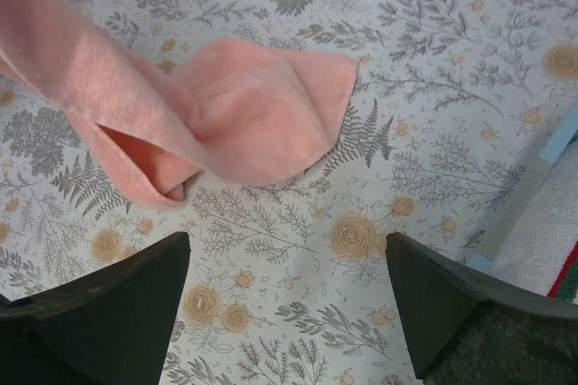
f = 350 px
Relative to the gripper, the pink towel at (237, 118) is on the left.
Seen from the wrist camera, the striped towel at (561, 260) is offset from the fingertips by 175 mm to the right.
